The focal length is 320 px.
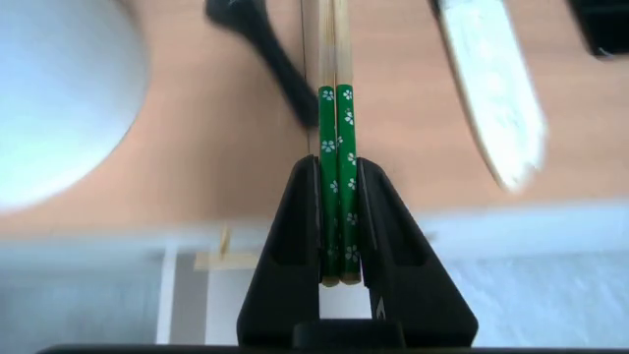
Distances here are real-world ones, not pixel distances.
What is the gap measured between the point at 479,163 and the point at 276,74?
137 millimetres

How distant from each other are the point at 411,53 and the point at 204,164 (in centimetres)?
16.0

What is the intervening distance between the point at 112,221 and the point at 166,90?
93 mm

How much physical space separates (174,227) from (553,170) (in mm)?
226

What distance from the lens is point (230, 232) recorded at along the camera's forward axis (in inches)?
7.44

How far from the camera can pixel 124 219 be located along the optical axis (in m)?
0.19

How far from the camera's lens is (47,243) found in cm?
18.9

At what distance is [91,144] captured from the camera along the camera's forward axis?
0.640 feet

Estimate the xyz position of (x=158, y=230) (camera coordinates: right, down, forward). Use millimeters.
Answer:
(-89, 32, 186)

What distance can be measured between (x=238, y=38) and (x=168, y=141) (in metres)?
0.09

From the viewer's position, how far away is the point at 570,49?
8.76 inches

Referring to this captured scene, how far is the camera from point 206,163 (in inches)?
7.85

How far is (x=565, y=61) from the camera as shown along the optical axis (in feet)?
0.72

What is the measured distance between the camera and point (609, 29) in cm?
22.6

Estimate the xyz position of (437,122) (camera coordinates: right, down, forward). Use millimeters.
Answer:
(80, -34, 203)

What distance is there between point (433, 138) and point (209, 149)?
0.14m

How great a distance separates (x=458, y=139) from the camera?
198 millimetres

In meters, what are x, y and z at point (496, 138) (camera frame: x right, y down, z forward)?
(0.111, -0.022, 0.191)
